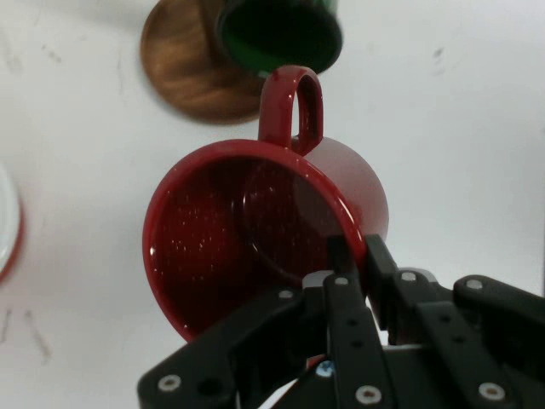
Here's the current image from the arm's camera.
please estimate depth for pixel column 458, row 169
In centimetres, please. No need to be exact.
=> 44
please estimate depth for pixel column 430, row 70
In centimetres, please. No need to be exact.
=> 47
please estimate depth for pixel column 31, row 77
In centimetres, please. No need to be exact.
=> 46
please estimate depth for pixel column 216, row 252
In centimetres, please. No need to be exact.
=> 25
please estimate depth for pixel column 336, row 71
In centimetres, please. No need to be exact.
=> 46
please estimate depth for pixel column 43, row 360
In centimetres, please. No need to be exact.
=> 40
